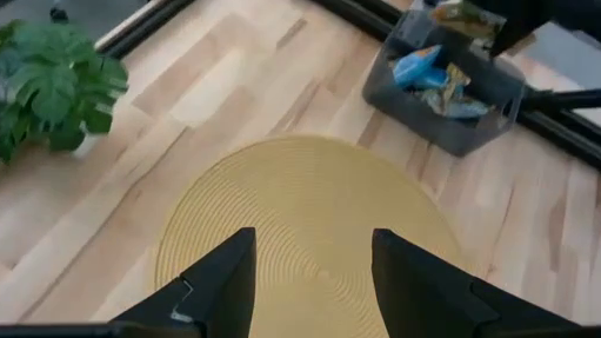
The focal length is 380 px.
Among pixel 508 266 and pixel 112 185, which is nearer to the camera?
pixel 112 185

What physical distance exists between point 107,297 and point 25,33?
0.246 m

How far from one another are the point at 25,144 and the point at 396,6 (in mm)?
601

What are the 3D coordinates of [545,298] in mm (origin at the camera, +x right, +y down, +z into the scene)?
(300, 160, 478)

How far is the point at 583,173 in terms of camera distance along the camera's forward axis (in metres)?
0.610

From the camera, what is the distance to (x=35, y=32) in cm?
31.5

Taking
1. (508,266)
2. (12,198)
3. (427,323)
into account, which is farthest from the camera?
(508,266)

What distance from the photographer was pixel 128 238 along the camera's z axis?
1.237ft

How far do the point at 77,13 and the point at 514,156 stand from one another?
165.8cm

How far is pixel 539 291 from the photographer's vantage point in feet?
1.580

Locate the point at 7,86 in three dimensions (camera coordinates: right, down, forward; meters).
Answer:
(-0.248, -0.070, 0.308)

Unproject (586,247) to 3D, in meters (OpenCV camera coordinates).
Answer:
(0.391, 0.108, 0.538)

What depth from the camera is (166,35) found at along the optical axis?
0.517 m

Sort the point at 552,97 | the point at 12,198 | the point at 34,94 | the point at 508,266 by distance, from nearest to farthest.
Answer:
1. the point at 34,94
2. the point at 12,198
3. the point at 508,266
4. the point at 552,97

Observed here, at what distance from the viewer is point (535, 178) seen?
57.6 cm

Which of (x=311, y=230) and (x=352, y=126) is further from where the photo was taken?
(x=352, y=126)

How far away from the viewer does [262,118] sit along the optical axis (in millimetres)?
494

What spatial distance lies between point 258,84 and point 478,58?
0.332m

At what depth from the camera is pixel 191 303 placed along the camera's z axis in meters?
0.062

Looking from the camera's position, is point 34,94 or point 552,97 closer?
point 34,94

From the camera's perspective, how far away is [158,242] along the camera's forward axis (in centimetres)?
38.3

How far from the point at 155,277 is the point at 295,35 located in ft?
1.316

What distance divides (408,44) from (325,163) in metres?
0.260
